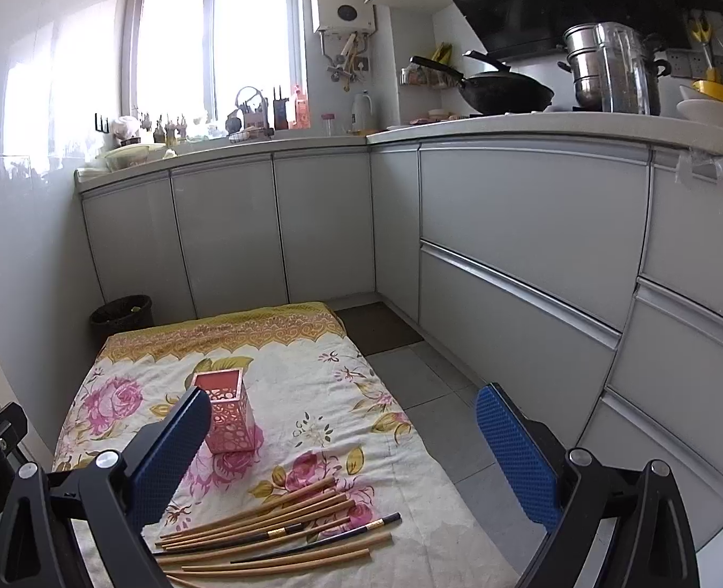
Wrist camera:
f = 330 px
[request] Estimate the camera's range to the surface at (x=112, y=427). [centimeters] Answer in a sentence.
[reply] The surface at (x=112, y=427) sits 42 cm from the camera.
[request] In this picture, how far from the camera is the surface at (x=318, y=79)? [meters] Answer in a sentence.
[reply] The estimated depth of the surface at (x=318, y=79) from the camera is 1.56 m.
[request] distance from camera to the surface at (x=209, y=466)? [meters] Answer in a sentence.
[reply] Looking through the camera, the surface at (x=209, y=466) is about 0.38 m away.
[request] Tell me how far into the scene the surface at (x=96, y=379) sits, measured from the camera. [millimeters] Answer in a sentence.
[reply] The surface at (x=96, y=379) lies at roughly 528 mm from the camera.
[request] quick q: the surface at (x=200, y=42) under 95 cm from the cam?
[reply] No.
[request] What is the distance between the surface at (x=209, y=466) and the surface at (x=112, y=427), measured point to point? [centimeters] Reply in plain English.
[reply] Straight-line distance, the surface at (x=209, y=466) to the surface at (x=112, y=427): 22 cm.
